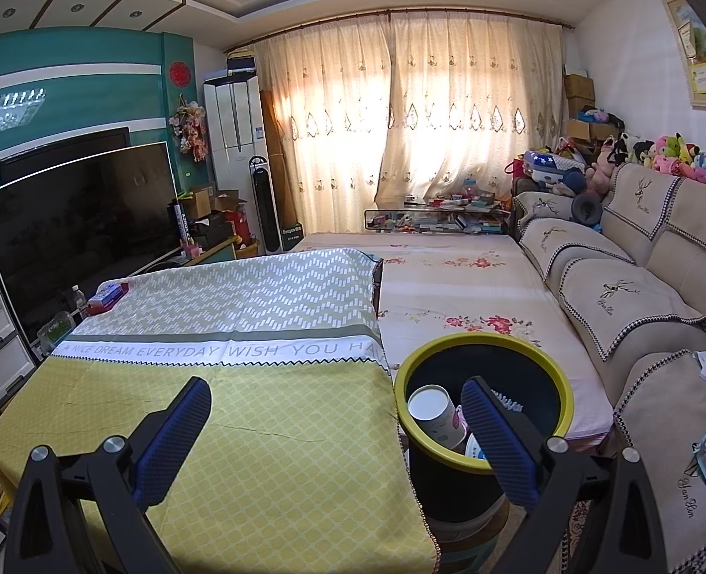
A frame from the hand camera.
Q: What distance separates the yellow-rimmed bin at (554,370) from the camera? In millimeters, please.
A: 335 millimeters
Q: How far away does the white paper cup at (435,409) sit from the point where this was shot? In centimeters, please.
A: 33.1 centimeters
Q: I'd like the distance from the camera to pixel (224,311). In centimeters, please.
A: 46.0 centimeters
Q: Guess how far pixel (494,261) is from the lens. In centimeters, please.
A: 185.5 centimeters
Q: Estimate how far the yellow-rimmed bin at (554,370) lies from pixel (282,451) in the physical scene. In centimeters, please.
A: 34.8 centimeters
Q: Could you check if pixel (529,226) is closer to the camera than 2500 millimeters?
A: Yes
